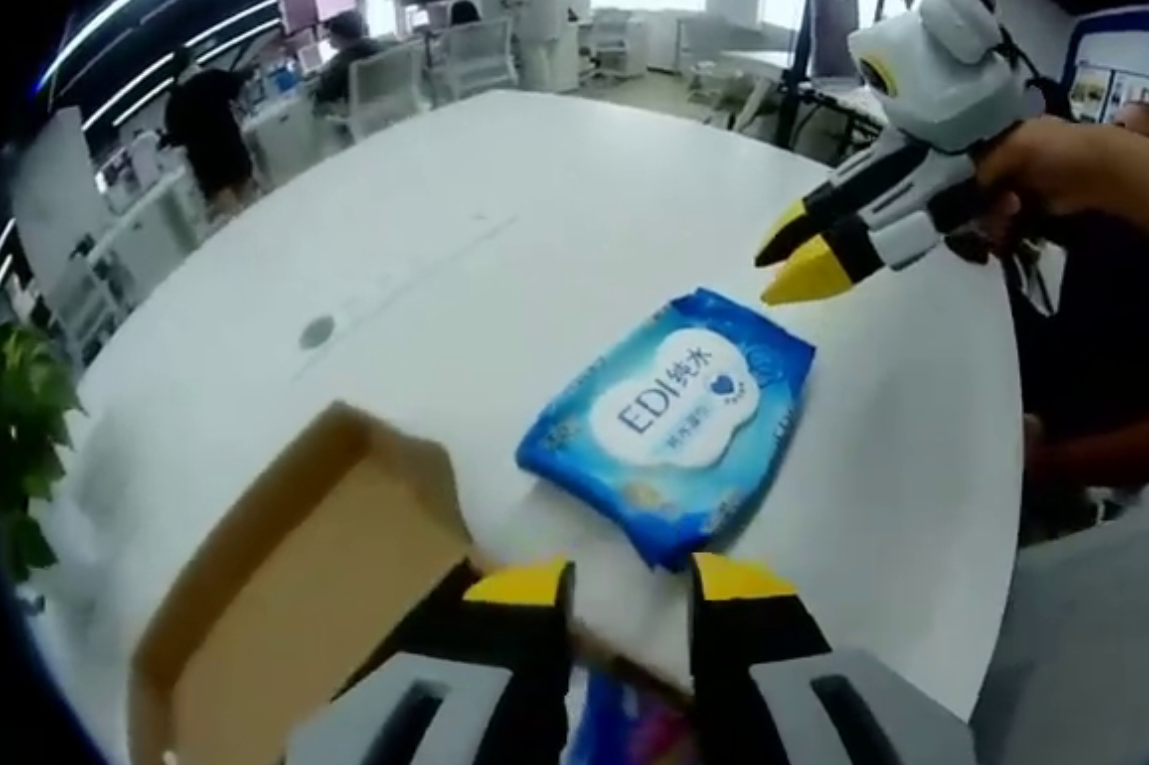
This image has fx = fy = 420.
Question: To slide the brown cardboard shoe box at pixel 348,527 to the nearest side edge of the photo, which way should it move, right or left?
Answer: Left

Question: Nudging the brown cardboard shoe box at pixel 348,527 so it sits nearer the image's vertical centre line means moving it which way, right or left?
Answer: Right

